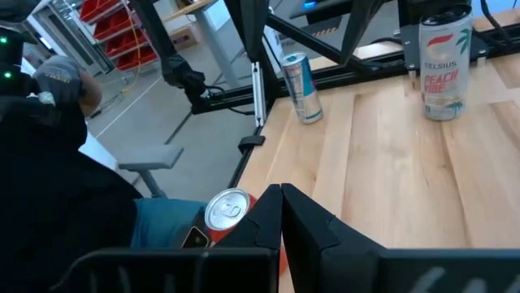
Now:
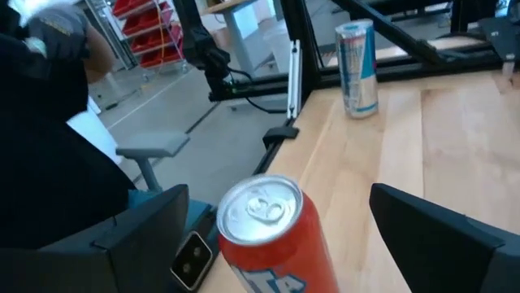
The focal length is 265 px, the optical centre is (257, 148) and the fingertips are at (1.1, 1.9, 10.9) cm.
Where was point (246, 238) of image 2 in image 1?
[221, 227]
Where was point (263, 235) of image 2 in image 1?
[229, 224]
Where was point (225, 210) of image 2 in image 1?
[209, 212]
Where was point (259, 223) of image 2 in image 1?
[227, 217]
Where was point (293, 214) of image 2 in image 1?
[245, 210]
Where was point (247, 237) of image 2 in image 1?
[221, 226]
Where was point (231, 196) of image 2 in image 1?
[212, 202]
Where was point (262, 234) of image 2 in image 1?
[229, 223]
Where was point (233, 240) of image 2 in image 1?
[214, 229]
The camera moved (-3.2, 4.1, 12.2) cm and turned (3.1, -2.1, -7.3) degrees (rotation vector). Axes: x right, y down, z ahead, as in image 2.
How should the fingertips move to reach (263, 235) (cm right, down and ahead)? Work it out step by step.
Same point in image 1: (229, 224)
Lens distortion: small
With the camera's turn undone = (229, 224) rotated by (-3.1, 2.1, 7.3) degrees = (228, 236)
Disparity in x = 228 − 263 = -35 px
Pixels from centre = 228 − 257 = -29 px
Depth = (focal length × move right − pixels from centre × move ahead) / disparity = (265 × (-3.2) − (-29) × 12.2) / (-35) = (-848 − (-353.8)) / (-35) = -494.2 / (-35) = 14.1 cm
Right of the camera = (x − centre x) × depth / focal length = (263 − 257) × 14.1 / 265 = 0.3 cm
Down from the camera = (y − centre y) × depth / focal length = (235 − 148) × 14.1 / 265 = 4.6 cm
Offset = (right, down, depth) − fingertips = (0.3, 4.6, 14.1) − (1.1, 1.9, 10.9) = (-0.8, 2.7, 3.2) cm
Between the fingers? no
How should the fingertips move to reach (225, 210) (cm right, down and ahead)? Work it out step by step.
Same point in image 1: (209, 212)
Lens distortion: small, but the shift is too small to rely on once the turn is undone
Estimated depth ≈ 16.2 cm
Right of the camera = (x − centre x) × depth / focal length = (225 − 257) × 16.2 / 265 = -2.0 cm
Down from the camera = (y − centre y) × depth / focal length = (210 − 148) × 16.2 / 265 = 3.8 cm
Offset = (right, down, depth) − fingertips = (-2.0, 3.8, 16.2) − (1.1, 1.9, 10.9) = (-3.1, 1.9, 5.3) cm
Between the fingers? no
